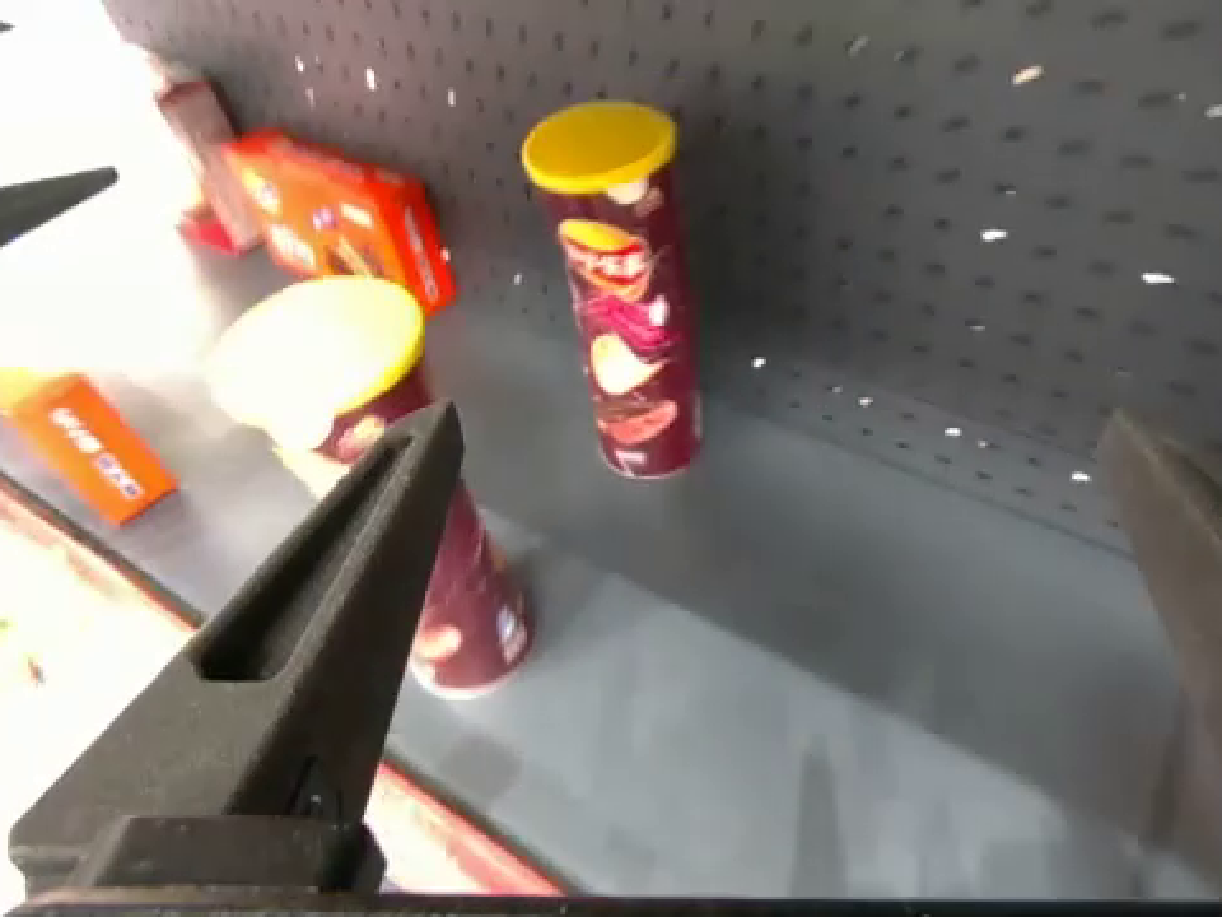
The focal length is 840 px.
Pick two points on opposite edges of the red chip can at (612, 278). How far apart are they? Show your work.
Actual size ≈ 22.2 cm
Edge pixels: (594, 102), (634, 477)
Size in the image = √((634 − 594)² + (477 − 102)²) = 377 px
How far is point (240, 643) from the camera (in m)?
0.083
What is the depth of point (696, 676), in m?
0.441
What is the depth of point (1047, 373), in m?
0.415
